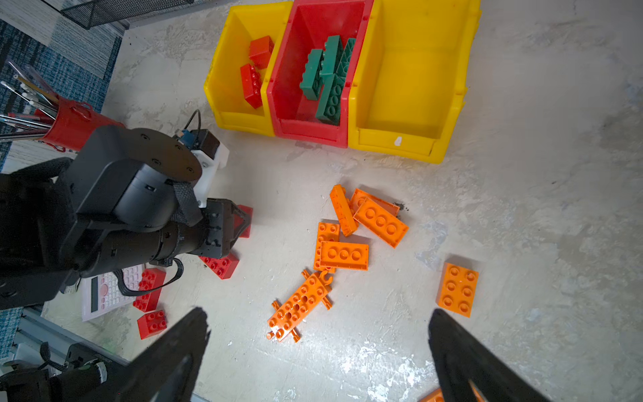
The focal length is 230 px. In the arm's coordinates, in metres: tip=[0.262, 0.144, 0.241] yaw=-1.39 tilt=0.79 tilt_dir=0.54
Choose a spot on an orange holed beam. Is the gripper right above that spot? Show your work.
Orange holed beam: pixel (298, 305)
Where the gripper would land: (371, 282)
Error right in the picture: about -0.100 m
Error up in the picture: about -0.030 m
Picture right, in the arm's axes = (cos(yaw), sin(yaw)) = (cos(-1.39), sin(-1.39)) = (0.180, -0.984)
Picture up, in the arm's axes = (-sin(yaw), cos(yaw)) = (0.984, 0.180)
Move = error right * picture right + error up * picture up = -0.100 * (0.180, -0.984) + (-0.030) * (0.984, 0.180) = (-0.048, 0.093) m
Target = tip + move = (0.262, 0.144) + (-0.048, 0.093) = (0.214, 0.237) m
Length of the move = sqrt((-0.048)^2 + 0.093^2) = 0.105 m
Lined up (within 0.02 m)? 0.105 >= 0.02, so no
